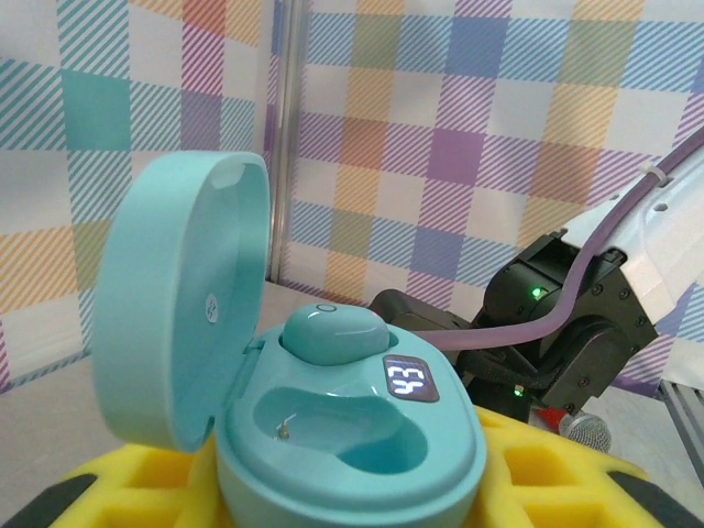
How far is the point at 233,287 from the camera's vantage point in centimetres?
8.7

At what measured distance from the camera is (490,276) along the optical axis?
0.773 m

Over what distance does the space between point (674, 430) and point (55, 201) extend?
0.821m

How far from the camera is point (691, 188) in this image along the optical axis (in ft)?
0.750

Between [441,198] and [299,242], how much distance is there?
1.035 ft

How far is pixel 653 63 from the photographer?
61.0 cm

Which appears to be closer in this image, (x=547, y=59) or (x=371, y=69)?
(x=547, y=59)

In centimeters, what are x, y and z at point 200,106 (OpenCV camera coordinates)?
(-22.6, -24.8, 66.9)

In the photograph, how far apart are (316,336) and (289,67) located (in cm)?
83.5

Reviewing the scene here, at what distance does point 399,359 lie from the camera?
8.0 centimetres

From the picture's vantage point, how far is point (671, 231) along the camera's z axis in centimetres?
22.3

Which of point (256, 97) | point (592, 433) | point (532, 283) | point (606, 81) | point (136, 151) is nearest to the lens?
point (532, 283)

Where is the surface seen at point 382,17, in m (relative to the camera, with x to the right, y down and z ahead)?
(0.064, -0.434, 0.749)

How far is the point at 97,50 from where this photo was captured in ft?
1.643

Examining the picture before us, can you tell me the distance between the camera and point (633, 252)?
0.224 metres

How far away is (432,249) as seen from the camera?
806mm

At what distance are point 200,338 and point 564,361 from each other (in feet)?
0.682

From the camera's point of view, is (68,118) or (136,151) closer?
(68,118)

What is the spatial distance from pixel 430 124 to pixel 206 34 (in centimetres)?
39.0

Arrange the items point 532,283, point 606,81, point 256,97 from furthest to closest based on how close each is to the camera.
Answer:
point 256,97 > point 606,81 > point 532,283

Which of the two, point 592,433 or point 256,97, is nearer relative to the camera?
point 592,433

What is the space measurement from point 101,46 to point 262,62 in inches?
12.75

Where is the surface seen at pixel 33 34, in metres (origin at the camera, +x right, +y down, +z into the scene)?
(-0.321, -0.237, 0.439)
